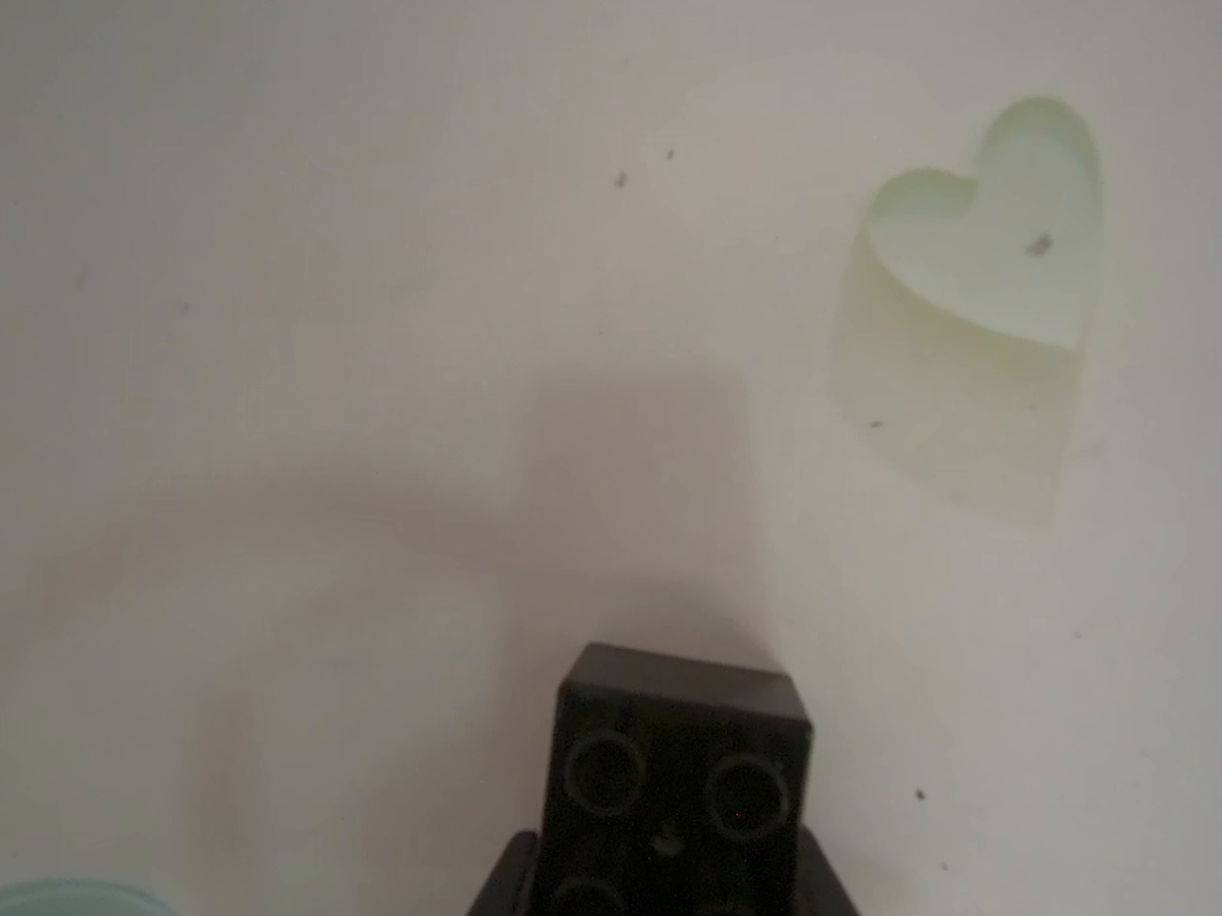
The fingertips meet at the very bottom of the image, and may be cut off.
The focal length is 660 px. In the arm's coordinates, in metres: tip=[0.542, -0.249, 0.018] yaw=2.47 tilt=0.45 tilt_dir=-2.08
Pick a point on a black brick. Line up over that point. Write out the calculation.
Black brick: pixel (676, 742)
Spot straight below the gripper: (665, 868)
Gap right in the picture: about 0.002 m
Gap up in the picture: about 0.022 m
Picture right, in the arm's axes = (cos(yaw), sin(yaw)) = (cos(2.47), sin(2.47)) = (-0.783, 0.622)
Picture up, in the arm's axes = (-sin(yaw), cos(yaw)) = (-0.622, -0.783)
Move = gap right * picture right + gap up * picture up = 0.002 * (-0.783, 0.622) + 0.022 * (-0.622, -0.783) = (-0.015, -0.016) m
New position = tip + move = (0.542, -0.249) + (-0.015, -0.016) = (0.527, -0.265) m
Distance to move = sqrt((-0.015)^2 + (-0.016)^2) = 0.022 m
Lined up to begin with (within 0.02 m)? 0.022 >= 0.02, so no
